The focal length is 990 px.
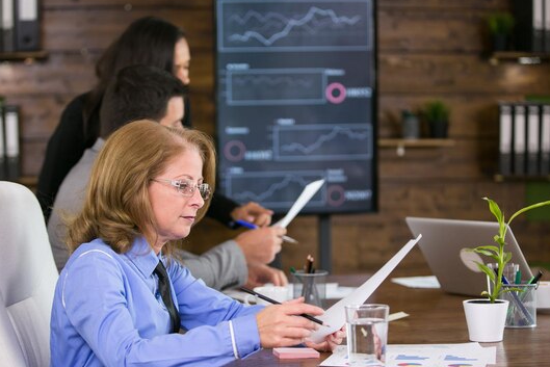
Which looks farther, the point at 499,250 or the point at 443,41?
the point at 443,41

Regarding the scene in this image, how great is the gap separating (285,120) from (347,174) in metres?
0.39

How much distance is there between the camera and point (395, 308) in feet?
7.61

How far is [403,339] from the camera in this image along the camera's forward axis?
1.88 m

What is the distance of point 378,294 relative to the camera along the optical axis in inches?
102

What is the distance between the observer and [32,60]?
474 cm

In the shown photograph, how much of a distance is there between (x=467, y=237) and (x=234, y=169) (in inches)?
86.5

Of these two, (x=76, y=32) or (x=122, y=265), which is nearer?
(x=122, y=265)

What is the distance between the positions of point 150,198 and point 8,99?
317cm

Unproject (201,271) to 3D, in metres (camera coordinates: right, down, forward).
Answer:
(-0.19, 0.23, 2.53)

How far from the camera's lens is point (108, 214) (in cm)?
177

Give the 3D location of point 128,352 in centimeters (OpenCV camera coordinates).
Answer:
(-23, 27, 154)

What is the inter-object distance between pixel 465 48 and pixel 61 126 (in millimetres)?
2442

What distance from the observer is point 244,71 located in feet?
14.6

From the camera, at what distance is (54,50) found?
4762 mm

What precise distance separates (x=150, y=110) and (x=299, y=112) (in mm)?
2030

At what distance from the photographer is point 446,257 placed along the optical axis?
2491 millimetres

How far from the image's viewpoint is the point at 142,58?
3222 millimetres

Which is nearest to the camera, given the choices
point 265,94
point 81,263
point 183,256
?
point 81,263

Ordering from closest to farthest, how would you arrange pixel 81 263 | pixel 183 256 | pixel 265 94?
pixel 81 263 < pixel 183 256 < pixel 265 94

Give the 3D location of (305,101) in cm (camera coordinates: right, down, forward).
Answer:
(14, -38, 452)

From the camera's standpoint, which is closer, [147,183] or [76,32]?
[147,183]

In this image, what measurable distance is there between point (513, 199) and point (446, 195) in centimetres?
35
